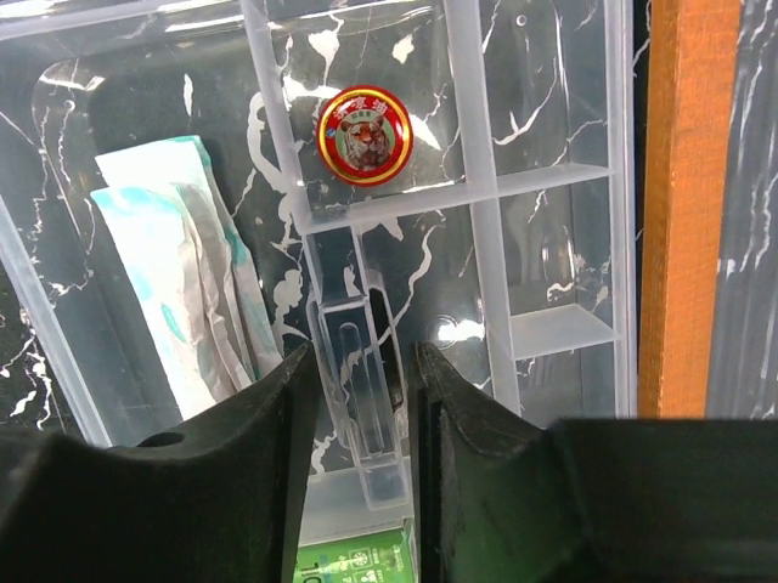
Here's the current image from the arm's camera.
[request] Can you estimate how wide the small round red tin actually is?
[A] 2.5 cm
[B] 26.5 cm
[C] 5.5 cm
[D] 12.1 cm
[reply] [A] 2.5 cm
